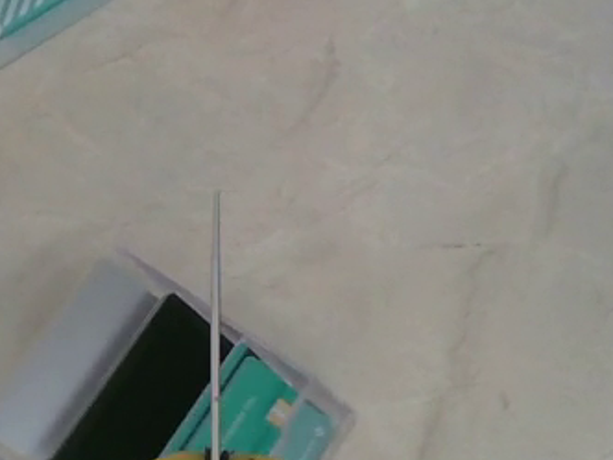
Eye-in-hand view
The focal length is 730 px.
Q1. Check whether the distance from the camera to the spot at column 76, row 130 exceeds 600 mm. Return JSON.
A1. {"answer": false}

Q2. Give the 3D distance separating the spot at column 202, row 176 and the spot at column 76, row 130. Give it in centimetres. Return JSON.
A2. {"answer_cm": 8.5}

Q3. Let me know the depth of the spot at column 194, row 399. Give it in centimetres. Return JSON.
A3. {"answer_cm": 30.1}

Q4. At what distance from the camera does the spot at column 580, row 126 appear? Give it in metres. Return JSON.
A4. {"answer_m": 0.386}

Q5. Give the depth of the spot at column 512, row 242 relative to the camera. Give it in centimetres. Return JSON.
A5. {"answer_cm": 36.5}

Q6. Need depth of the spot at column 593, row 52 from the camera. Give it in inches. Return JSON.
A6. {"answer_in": 15.8}

